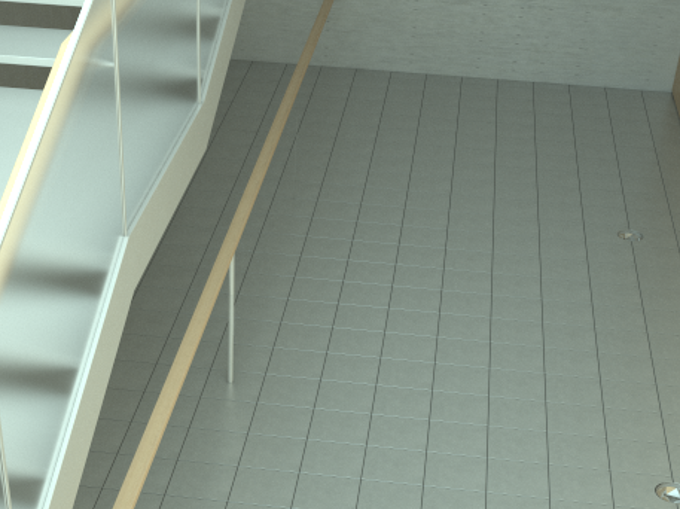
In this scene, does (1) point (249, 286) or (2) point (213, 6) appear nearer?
(2) point (213, 6)

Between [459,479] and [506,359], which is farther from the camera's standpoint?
[506,359]

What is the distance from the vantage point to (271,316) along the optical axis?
808 cm

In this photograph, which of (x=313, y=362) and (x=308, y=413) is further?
(x=313, y=362)

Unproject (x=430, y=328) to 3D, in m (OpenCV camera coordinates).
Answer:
(0.56, 0.46, 8.05)

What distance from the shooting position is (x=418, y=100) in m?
11.9

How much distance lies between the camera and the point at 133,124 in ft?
16.7

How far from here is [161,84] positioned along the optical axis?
18.2 feet

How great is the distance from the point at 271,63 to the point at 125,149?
7738mm

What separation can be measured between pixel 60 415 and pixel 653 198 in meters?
6.79

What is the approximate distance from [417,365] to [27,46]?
275 cm

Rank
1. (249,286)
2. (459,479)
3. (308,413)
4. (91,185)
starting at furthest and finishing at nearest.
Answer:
(249,286) > (308,413) > (459,479) > (91,185)

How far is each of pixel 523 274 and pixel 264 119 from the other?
10.8 feet

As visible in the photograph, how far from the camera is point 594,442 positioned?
22.8 ft

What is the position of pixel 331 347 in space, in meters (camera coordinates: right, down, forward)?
(-0.05, 0.55, 7.75)

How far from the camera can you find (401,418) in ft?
23.2

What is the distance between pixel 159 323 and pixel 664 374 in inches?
120

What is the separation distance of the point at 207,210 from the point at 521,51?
411 centimetres

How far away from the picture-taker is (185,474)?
6.45m

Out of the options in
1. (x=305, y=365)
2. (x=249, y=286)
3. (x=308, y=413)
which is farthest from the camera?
(x=249, y=286)

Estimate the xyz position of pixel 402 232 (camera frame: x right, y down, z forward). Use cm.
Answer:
(44, -13, 932)

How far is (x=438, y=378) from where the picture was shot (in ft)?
24.6

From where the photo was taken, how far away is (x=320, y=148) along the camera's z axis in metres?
10.7
